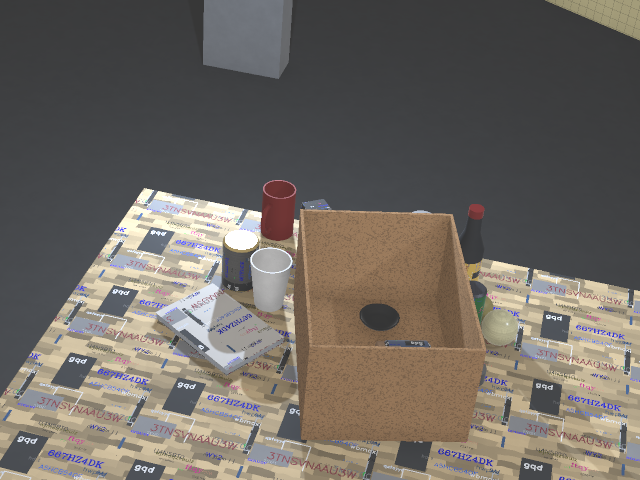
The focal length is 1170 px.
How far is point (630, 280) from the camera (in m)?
3.750
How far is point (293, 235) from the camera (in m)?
2.577
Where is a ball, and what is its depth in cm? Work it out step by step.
Pixel: (499, 327)
Opposite edges: (499, 309), (499, 345)
Apparent size = 345 - 309 = 36 px
Physical size ≈ 7.0 cm
Distance from the camera = focal length × physical size / apparent size = 1170 × 7.0 / 36 = 227.5 cm
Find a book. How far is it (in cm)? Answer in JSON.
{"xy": [219, 328], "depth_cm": 228.7}
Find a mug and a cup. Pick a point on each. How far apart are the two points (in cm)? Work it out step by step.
Mug: pixel (278, 210), depth ≈ 250.8 cm
Cup: pixel (270, 277), depth ≈ 229.4 cm
Gap in the image plane ≈ 13.7 cm
Depth gap = 250.8 - 229.4 = 21.4 cm
Total distance = √(gap in the image plane² + depth gap²) = √(13.7² + 21.4²) = 25.4 cm
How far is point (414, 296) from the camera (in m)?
2.414
